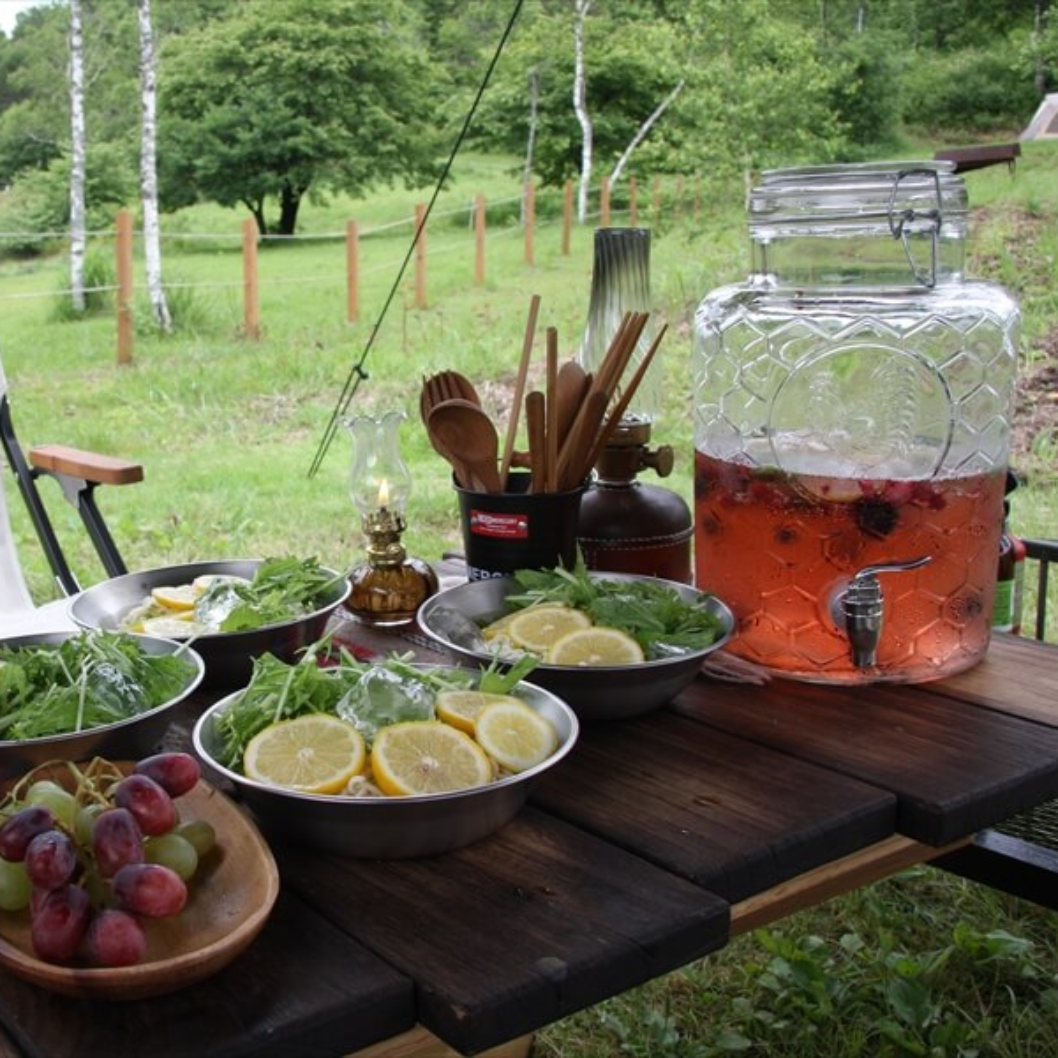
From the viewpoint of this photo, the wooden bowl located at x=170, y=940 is 0.809 m away.
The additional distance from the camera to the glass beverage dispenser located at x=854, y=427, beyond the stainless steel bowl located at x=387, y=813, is 0.239 m.
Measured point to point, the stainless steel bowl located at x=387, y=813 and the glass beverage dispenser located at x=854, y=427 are 0.417 m apart.
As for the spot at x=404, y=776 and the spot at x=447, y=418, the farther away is the spot at x=447, y=418.
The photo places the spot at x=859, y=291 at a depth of 1.109 m.
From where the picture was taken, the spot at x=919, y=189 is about 1.068 m away.
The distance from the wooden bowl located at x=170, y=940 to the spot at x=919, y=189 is 0.607 m.
